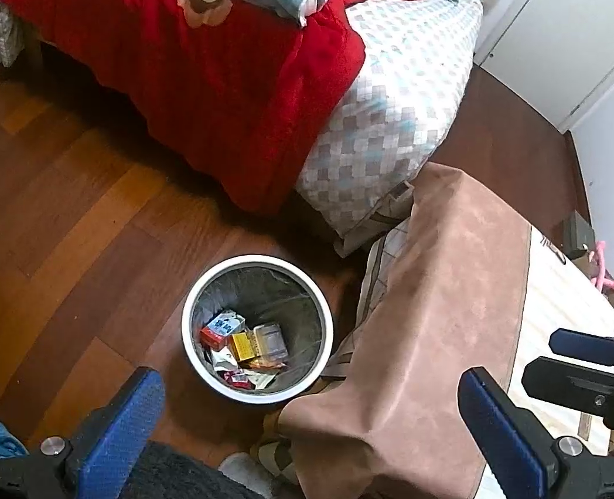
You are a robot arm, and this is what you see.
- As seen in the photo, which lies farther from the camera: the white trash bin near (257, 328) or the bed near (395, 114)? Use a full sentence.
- When the white trash bin near (257, 328) and the bed near (395, 114) are compared by camera distance, the farther is the white trash bin.
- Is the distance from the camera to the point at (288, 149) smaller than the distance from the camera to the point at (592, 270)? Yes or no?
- Yes
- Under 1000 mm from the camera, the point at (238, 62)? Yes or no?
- Yes
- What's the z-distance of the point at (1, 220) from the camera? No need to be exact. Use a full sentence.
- The estimated depth of the point at (1, 220) from the camera is 744 mm.
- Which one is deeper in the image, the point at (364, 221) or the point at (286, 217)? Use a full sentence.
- Between the point at (286, 217) and the point at (364, 221), the greater distance from the camera belongs to the point at (286, 217).
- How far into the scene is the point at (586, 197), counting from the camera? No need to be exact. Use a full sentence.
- From the look of it, the point at (586, 197) is 1729 mm from the camera.
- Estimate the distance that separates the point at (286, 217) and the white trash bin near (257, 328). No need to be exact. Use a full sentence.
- The point at (286, 217) and the white trash bin near (257, 328) are 388 mm apart.
